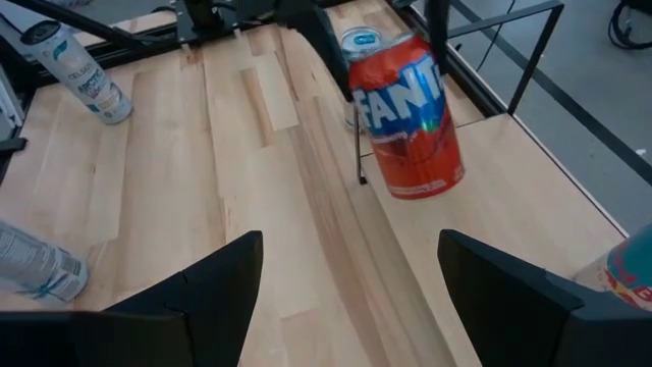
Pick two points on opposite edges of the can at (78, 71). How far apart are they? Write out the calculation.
Physical size ≈ 5.4 cm
Edges: (65, 85), (92, 58)
Size in the image = √((92 - 65)² + (85 - 58)²) = 38 px
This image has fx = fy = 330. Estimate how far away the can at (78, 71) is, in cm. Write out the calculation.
Depth = focal length × physical size / size in the image = 330 × 5.4 / 38 = 46.9 cm
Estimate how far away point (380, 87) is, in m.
0.223
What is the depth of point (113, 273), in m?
0.393
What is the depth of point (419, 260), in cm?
31.6
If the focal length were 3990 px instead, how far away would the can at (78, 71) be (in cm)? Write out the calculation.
Depth = focal length × physical size / size in the image = 3990 × 5.4 / 38 = 567.0 cm
